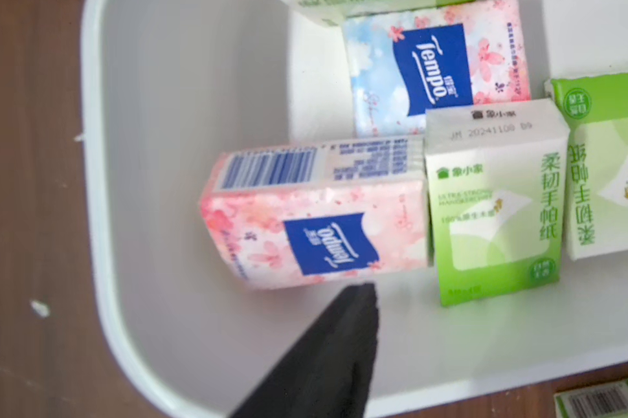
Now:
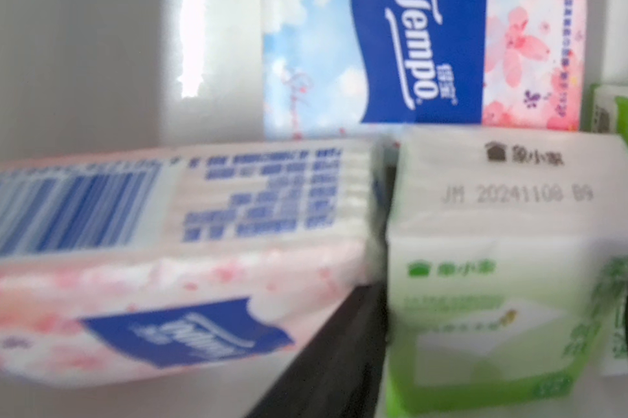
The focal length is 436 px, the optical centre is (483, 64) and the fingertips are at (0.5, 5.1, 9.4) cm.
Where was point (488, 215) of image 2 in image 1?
[475, 141]
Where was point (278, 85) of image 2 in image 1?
[361, 102]
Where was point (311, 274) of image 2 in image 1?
[395, 200]
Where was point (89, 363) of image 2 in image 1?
[274, 260]
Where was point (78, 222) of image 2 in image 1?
[284, 173]
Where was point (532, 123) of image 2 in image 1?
[502, 100]
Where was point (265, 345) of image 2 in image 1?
[363, 259]
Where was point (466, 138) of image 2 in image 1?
[461, 110]
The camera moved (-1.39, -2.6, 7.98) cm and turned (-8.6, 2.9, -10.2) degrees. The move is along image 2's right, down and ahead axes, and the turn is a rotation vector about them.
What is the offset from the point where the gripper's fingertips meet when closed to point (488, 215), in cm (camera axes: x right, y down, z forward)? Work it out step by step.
In image 1: (475, 141)
Lens distortion: small
Corrected for the turn = (475, 141) rotated by (8.6, -2.9, 10.2) degrees = (446, 71)
Disparity in y = 71 - 215 = -144 px
Pixels from centre = 71 - 64 = 7 px
Depth = (focal length * move down - pixels from centre * move ahead) / disparity = (436 * (-2.6) - 7 * 7.98) / (-144) = (-1133.6 - 55.86) / (-144) = -1189.46 / (-144) = 8.3 cm
Right of the camera ~ 0.1 cm
Down from the camera ~ 2.7 cm
Offset = (right, down, depth) - fingertips = (0.1, 2.7, 8.3) - (0.5, 5.1, 9.4) = (-0.4, -2.4, -1.1) cm
Would closing now pinch that exact spot? no
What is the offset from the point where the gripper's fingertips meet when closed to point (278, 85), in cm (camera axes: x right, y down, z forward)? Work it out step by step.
In image 1: (361, 102)
Lens distortion: small
Corrected for the turn = (361, 102) rotated by (8.6, -2.9, 10.2) degrees = (338, 12)
Disparity in y = 12 - 85 = -73 px
Pixels from centre = 12 - 64 = -52 px
Depth = (focal length * move down - pixels from centre * move ahead) / disparity = (436 * (-2.6) - (-52) * 7.98) / (-73) = (-1133.6 - (-414.96)) / (-73) = -718.64 / (-73) = 9.8 cm
Right of the camera = (x - centre x) * depth / focal length = (278 - 483) * 9.8 / 436 = -4.6 cm
Down from the camera = (y - centre y) * depth / focal length = (85 - 64) * 9.8 / 436 = 0.5 cm
Offset = (right, down, depth) - fingertips = (-4.6, 0.5, 9.8) - (0.5, 5.1, 9.4) = (-5.1, -4.6, 0.4) cm
Would closing now pinch that exact spot? no
